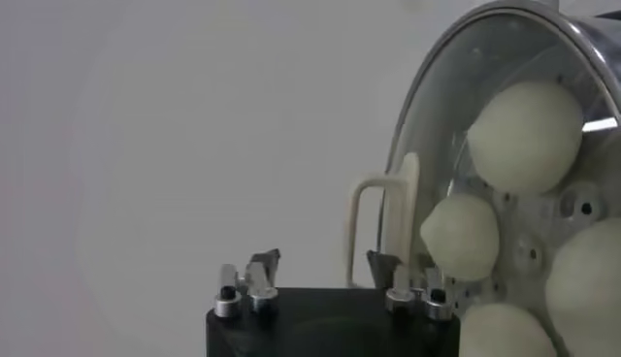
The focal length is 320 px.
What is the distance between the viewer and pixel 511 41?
0.200 meters

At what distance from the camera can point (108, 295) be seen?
1.921 ft

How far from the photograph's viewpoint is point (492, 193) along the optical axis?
278mm

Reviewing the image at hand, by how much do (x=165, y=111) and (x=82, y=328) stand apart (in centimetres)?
43.1

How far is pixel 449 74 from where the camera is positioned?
0.249m

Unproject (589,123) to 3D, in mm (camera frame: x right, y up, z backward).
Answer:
(166, 34, -189)

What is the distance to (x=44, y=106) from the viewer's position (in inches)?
22.10

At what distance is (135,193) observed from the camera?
579 mm

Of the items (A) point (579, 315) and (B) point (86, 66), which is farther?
(B) point (86, 66)

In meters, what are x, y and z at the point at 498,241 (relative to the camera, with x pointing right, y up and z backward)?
(0.153, -0.050, -0.261)

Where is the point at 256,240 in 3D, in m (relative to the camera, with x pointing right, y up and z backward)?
(-0.101, -0.109, -0.581)

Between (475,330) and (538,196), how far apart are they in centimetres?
10.5

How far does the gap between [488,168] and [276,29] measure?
0.470m

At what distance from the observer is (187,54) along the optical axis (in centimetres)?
56.1

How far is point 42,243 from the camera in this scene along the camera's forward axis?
0.579 metres

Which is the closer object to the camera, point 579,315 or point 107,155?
point 579,315

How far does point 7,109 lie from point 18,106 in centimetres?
2.1

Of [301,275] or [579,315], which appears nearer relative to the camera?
[579,315]

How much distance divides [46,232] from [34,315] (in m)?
0.160

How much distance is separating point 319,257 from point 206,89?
0.363 meters

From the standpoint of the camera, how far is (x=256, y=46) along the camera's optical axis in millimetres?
566
